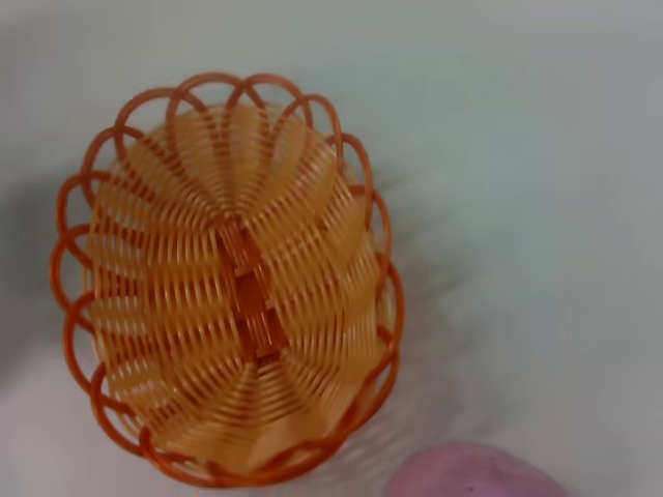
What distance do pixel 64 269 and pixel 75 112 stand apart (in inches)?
4.09

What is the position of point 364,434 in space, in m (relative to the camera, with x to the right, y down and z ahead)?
(0.010, 0.068, 0.232)

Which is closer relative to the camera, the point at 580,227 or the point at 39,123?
the point at 580,227

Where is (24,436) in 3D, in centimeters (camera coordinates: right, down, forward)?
(-12.3, 7.3, 24.9)

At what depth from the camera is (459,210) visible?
10.98 inches

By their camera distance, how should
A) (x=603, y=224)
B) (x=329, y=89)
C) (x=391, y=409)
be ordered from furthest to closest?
(x=329, y=89), (x=603, y=224), (x=391, y=409)

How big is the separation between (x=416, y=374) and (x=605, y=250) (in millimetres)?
94

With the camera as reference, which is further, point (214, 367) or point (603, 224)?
point (603, 224)

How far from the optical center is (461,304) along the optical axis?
25.4cm

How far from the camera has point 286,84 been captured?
273 mm

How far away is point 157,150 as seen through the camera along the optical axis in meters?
0.280

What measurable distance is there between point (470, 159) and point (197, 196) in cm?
12.7

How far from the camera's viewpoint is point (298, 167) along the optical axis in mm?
272

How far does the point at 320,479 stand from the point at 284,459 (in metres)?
0.035

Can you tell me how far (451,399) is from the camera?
0.234 meters

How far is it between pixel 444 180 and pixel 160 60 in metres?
0.183

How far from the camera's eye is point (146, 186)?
0.277 m

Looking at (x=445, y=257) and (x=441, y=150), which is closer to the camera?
(x=445, y=257)

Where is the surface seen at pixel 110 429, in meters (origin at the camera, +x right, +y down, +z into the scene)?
(-0.072, 0.057, 0.201)

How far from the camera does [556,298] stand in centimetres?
25.1

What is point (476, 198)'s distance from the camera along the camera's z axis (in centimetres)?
28.2

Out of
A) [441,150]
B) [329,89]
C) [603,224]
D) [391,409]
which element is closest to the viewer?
[391,409]

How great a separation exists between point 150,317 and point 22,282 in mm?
82
